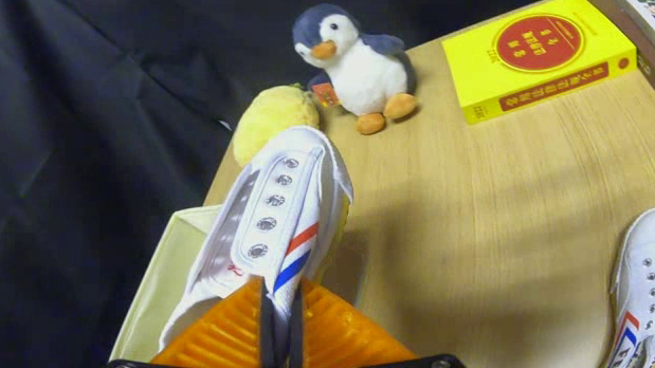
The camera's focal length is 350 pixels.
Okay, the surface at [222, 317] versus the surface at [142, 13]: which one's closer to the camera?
The surface at [222, 317]
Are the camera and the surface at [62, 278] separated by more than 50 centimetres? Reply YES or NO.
YES
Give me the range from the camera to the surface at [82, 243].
82.0 centimetres
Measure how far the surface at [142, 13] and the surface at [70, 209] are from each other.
70.2 centimetres
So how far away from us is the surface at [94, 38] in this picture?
81.3 centimetres
